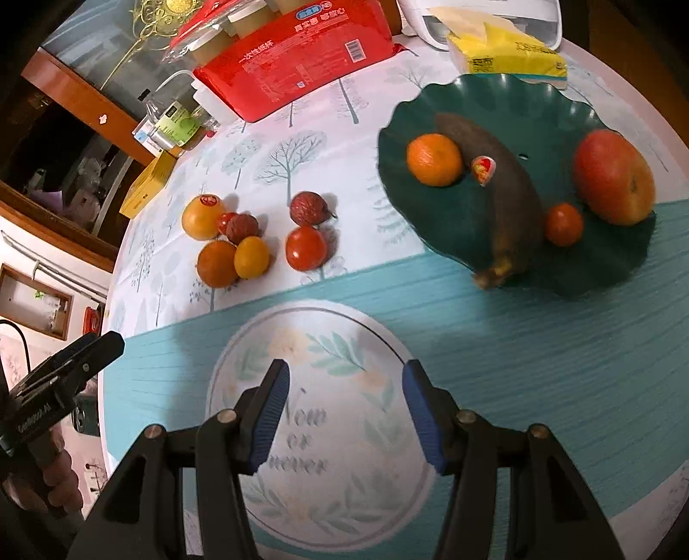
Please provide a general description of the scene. A table is covered with a cloth that has a tree pattern and a teal section with a round printed design. A dark green plate with a wavy rim holds several pieces of fruit, and a cluster of small round fruits lies beside it. A red package, a yellow packet and other household items are placed toward the far edge of the table.
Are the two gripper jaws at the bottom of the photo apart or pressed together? They are apart.
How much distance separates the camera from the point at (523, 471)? 52 millimeters from the camera.
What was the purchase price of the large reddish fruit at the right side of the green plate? The photo does not show its price.
